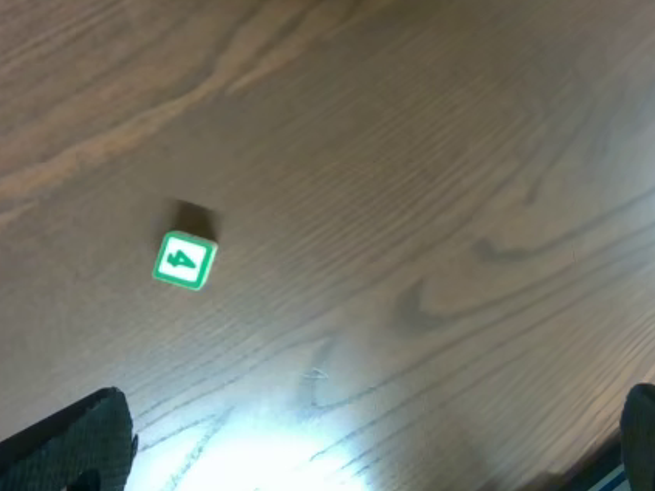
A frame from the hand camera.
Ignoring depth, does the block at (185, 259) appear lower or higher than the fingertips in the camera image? higher
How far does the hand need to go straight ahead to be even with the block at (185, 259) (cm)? 20.2cm
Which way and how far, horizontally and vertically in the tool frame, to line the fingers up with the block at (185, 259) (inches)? left by 4.5in, down by 2.6in
